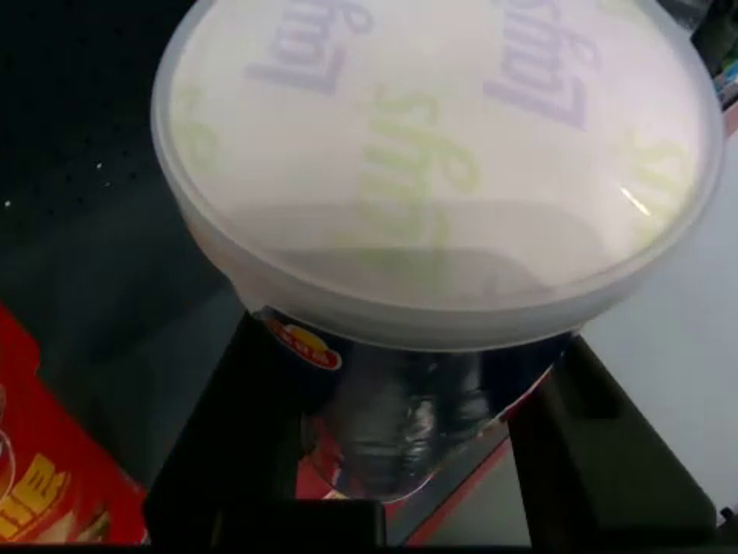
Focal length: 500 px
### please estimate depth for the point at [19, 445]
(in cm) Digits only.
15.9

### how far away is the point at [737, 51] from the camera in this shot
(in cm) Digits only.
53.3

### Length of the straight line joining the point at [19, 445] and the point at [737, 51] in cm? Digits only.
68.8

